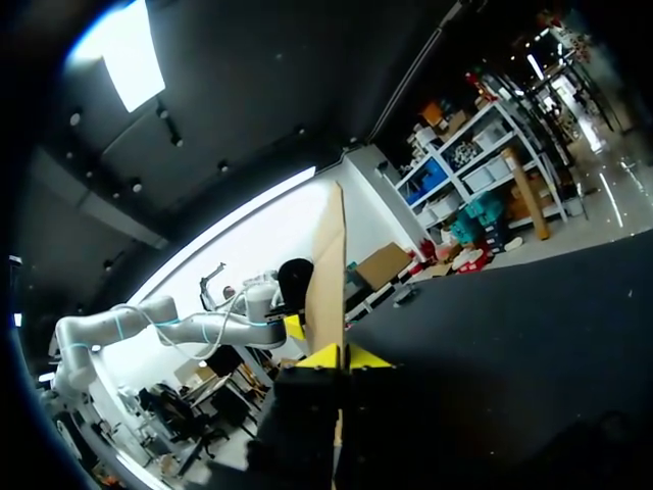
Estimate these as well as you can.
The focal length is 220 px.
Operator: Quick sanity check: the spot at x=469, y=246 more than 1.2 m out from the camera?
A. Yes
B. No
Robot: A.
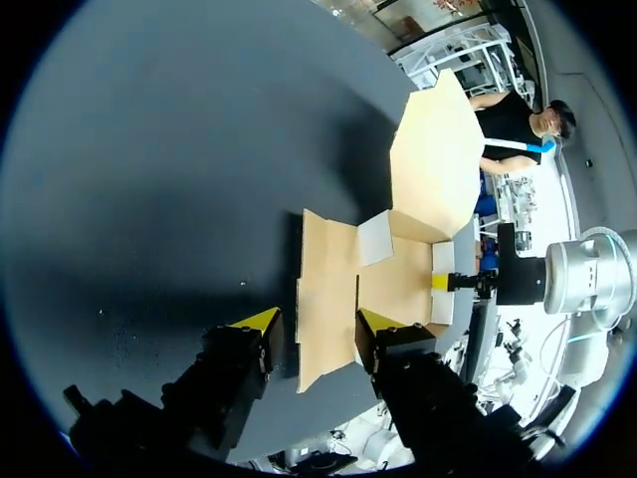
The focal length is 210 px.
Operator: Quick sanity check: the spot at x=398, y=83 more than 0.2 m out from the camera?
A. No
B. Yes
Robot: B.
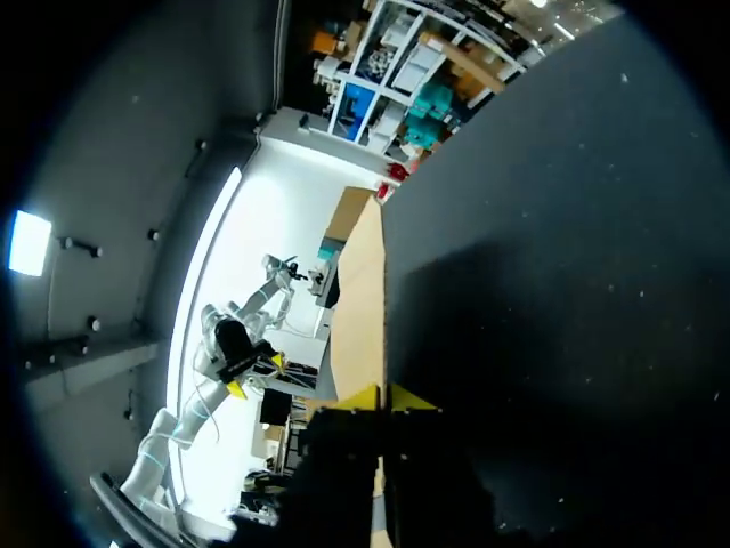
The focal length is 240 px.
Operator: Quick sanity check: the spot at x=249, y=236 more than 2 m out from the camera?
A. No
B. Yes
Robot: B.
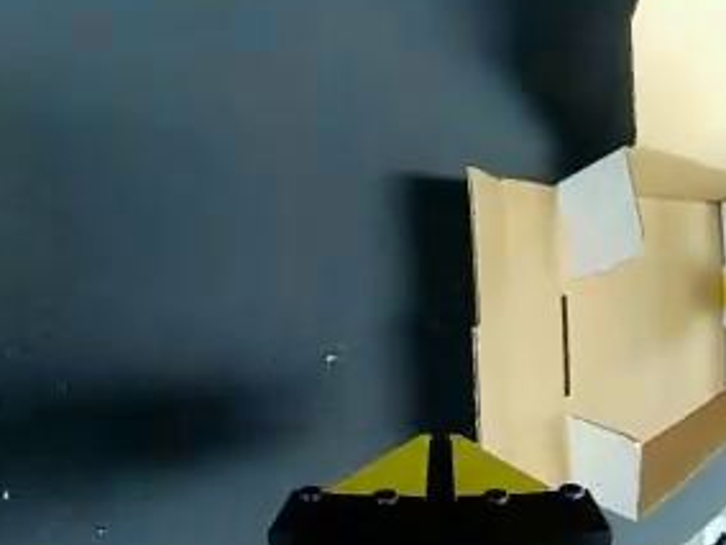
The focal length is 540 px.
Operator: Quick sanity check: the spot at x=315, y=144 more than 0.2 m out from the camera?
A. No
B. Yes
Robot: A.
